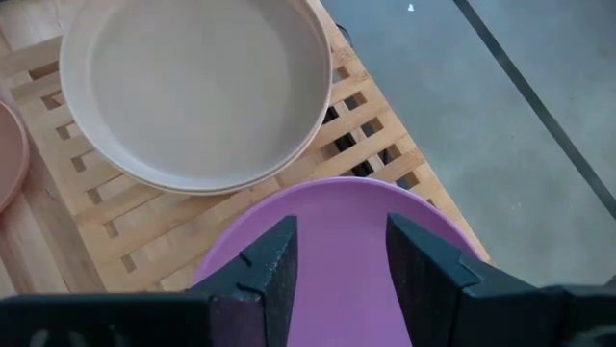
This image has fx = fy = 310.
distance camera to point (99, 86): 9 inches
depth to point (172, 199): 9 inches
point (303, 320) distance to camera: 7 inches
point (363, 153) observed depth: 10 inches
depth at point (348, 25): 59 inches
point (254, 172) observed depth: 9 inches
